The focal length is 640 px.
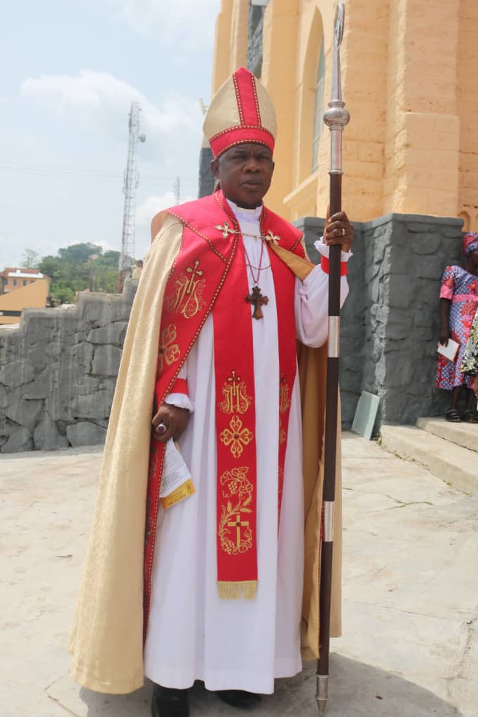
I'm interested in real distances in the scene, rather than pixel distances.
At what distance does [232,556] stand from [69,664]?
2.88 feet

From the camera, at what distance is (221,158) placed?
7.83 feet

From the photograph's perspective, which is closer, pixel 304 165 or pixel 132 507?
pixel 132 507

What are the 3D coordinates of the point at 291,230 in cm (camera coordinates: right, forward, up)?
(20, 252, 50)

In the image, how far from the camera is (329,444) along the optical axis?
2.20 m

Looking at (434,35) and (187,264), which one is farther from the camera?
(434,35)

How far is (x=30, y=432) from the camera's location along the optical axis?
297 inches

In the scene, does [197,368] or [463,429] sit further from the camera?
[463,429]

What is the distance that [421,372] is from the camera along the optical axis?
6491 mm

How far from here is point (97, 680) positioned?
6.79 ft

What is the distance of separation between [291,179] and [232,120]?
854 cm

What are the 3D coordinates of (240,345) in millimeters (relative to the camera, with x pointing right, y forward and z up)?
(4, 2221, 43)

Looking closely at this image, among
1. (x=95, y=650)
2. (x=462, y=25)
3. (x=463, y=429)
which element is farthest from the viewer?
(x=462, y=25)

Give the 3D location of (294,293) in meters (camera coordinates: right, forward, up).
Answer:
(0.21, 2.40, 0.24)

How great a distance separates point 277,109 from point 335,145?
910 cm

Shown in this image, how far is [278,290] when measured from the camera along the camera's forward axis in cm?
233

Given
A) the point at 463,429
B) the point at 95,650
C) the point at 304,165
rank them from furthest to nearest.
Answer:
the point at 304,165, the point at 463,429, the point at 95,650

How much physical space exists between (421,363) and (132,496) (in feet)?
16.1

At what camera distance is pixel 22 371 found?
7463 mm

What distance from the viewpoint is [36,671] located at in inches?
94.7

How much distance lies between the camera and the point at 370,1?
22.8 ft

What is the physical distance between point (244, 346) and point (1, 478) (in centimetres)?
433

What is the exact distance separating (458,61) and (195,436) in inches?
249
